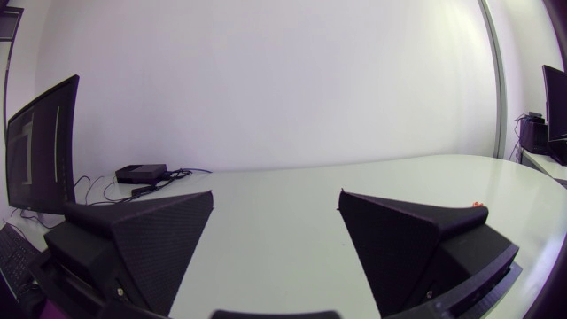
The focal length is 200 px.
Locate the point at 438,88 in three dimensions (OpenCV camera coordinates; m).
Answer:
(0.800, -0.271, 0.704)

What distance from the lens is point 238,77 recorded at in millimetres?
744

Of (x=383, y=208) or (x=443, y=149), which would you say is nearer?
(x=383, y=208)

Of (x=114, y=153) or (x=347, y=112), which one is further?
(x=114, y=153)

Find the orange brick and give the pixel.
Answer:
(478,205)

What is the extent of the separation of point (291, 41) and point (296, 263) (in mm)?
727

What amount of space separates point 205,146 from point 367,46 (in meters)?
0.790

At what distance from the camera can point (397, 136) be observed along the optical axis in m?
0.763

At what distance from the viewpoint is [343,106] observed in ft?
2.462

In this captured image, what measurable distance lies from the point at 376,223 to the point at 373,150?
804mm

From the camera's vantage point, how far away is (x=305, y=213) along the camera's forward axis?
17.76 inches

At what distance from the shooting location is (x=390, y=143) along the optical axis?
2.526 ft

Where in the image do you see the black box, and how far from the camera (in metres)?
(141, 173), 0.682 metres

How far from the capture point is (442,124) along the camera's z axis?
73.8 cm

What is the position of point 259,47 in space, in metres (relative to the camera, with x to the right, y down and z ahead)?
(-0.057, -0.374, 0.717)

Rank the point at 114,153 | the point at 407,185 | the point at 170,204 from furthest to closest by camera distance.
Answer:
the point at 114,153
the point at 407,185
the point at 170,204

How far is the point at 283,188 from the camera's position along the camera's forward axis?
61.2 centimetres

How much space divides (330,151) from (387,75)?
0.410m

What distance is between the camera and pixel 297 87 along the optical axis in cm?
74.3
